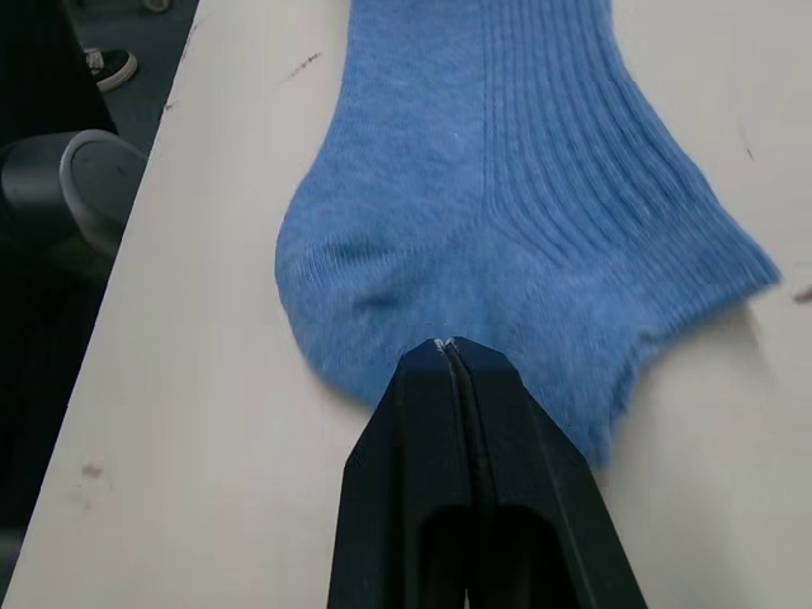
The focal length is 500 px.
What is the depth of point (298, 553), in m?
0.090
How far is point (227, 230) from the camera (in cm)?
12.8
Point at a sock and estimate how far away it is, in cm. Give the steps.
Pixel: (500, 197)
Endpoints: (317, 160), (776, 273)
Size in the image = sqrt((776 - 317)**2 + (273 - 160)**2) = 473 px
Physical size ~ 10.9 cm
Depth = focal length * physical size / size in the image = 500 * 10.9 / 473 = 11.5 cm
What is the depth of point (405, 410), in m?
0.070
